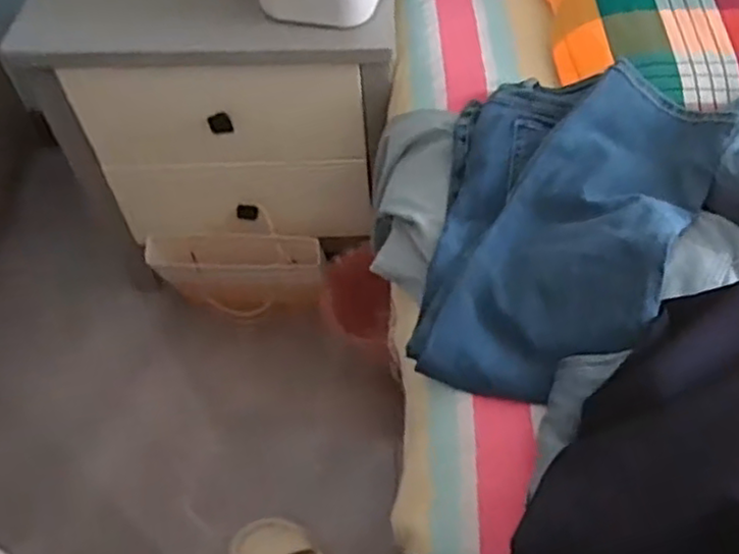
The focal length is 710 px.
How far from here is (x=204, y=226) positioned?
1.077 metres

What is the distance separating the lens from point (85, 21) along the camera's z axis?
0.973m

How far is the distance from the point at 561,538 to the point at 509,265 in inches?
10.39

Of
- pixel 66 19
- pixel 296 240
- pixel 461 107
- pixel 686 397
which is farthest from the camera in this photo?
pixel 296 240

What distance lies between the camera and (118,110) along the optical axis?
1.003 meters

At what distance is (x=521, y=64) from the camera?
926mm

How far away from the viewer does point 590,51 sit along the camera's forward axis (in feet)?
2.829

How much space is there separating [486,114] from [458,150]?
0.060 metres

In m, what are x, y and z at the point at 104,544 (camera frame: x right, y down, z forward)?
(-0.424, 0.440, 1.254)

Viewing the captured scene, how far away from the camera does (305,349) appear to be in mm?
1098

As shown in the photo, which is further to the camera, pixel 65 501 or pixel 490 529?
pixel 65 501

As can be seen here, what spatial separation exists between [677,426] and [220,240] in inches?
29.23

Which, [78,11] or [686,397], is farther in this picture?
[78,11]

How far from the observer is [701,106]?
81.3cm

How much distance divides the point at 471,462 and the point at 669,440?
17.3 centimetres

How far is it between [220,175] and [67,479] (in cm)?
61.5

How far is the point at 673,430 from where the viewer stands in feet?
1.675

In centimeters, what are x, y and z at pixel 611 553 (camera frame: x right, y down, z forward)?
(17.0, 19.4, 47.7)

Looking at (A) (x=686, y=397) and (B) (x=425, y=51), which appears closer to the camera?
(A) (x=686, y=397)

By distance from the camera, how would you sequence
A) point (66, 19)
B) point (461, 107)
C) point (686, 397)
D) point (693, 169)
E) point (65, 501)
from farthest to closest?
point (65, 501) → point (66, 19) → point (461, 107) → point (693, 169) → point (686, 397)

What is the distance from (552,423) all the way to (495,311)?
0.117 meters

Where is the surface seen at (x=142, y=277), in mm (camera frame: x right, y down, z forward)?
(-358, 1, 1221)

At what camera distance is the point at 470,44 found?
3.105 ft
